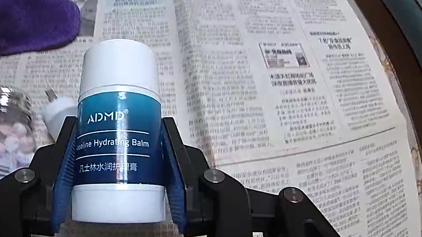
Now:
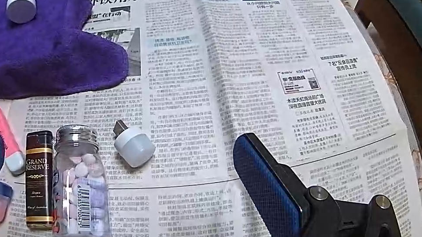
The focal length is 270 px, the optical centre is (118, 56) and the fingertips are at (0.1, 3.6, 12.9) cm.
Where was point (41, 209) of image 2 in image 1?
out of view
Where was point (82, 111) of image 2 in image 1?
[22, 74]
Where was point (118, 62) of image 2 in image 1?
[67, 19]
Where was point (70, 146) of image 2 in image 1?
out of view
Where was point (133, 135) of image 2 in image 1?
[65, 106]
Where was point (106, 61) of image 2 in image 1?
[52, 17]
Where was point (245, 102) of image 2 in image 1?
[217, 74]
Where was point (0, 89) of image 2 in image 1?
out of view
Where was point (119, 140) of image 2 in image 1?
[48, 110]
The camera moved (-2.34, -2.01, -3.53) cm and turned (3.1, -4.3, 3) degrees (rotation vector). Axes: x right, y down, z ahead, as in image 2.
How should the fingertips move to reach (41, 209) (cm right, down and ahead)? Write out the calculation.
Same point in image 1: out of view, so can't triangulate
Depth ≈ 16.6 cm
Right of the camera ≈ -5.6 cm
Down from the camera ≈ 10.9 cm
From the fingertips = (right, down, depth) − fingertips = (-5.6, 10.9, 16.6) − (0.1, 3.6, 12.9) = (-5.7, 7.3, 3.7) cm
Is that point where the fingertips would close? no
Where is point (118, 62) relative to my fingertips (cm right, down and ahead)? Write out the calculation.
Same point in image 1: (67, 19)
Lens distortion: small
Without the rotation = (67, 19) rotated by (-3.1, 4.3, -3) degrees = (87, 36)
Disparity in x = 87 − 118 = -31 px
Pixels from centre = 87 − 118 = -31 px
Depth = (focal length × move right − pixels from centre × move ahead) ÷ disparity = (270 × (-2.34) − (-31) × (-3.53)) ÷ (-31) = (-631.8 − 109.43) ÷ (-31) = -741.23 ÷ (-31) = 23.9 cm
Right of the camera = (x − centre x) × depth ÷ focal length = (118 − 118) × 23.9 ÷ 270 = 0.0 cm
Down from the camera = (y − centre y) × depth ÷ focal length = (62 − 56) × 23.9 ÷ 270 = 0.5 cm
From the fingertips = (right, down, depth) − fingertips = (0.0, 0.5, 23.9) − (0.1, 3.6, 12.9) = (-0.1, -3.1, 11.0) cm
Is that point where the fingertips would close? no
